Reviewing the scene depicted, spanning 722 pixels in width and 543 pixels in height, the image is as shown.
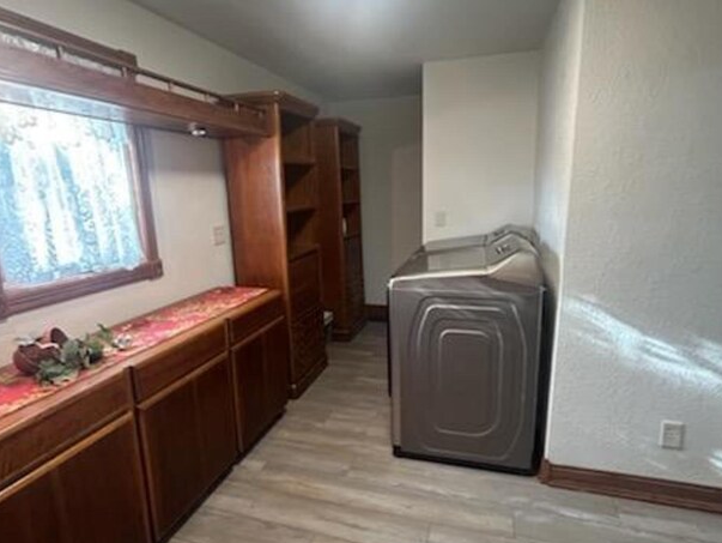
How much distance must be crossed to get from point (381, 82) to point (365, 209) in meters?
1.33

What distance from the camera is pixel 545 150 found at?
8.77 feet

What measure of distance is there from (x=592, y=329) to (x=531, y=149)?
5.61 ft

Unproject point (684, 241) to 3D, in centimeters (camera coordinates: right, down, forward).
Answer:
(134, -12, 178)

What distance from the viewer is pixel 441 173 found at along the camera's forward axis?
3391 mm

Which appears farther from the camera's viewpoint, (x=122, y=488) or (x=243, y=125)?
(x=243, y=125)

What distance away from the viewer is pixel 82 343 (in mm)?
1633

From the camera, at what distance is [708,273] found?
70.1 inches

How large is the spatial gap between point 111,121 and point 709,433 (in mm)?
3022

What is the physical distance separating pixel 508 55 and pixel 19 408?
3407mm

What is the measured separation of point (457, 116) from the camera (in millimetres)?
3285

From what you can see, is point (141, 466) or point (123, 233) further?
point (123, 233)

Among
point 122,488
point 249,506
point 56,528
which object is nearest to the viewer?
point 56,528

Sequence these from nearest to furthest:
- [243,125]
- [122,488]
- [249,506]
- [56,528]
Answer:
[56,528] < [122,488] < [249,506] < [243,125]

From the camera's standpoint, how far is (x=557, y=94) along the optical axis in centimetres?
231

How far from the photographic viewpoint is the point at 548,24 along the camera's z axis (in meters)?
2.54

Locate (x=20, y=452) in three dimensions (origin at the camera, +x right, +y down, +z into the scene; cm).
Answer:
(-96, 51, 123)

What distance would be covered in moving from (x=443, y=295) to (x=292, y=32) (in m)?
1.79

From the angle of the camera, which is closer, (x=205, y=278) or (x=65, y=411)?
(x=65, y=411)

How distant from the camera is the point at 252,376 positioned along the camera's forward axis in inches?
94.9

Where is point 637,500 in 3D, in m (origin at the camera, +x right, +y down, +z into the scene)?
(1.29, 1.06, 2.00)

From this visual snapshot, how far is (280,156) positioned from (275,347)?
119 cm

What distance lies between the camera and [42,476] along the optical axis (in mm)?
1281
